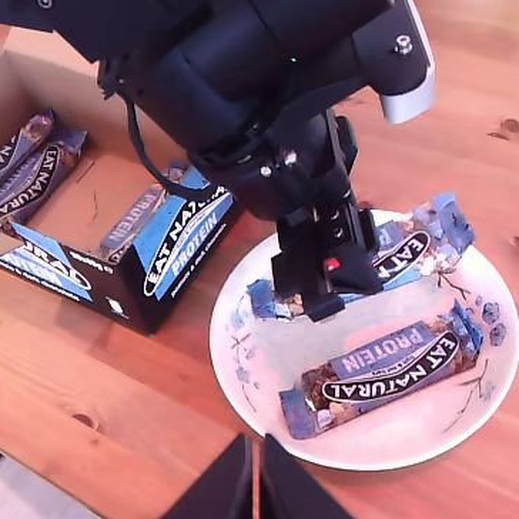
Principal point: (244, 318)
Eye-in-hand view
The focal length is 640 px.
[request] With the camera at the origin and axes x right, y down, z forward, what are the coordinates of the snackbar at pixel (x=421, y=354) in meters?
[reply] (0.110, 0.022, 0.401)
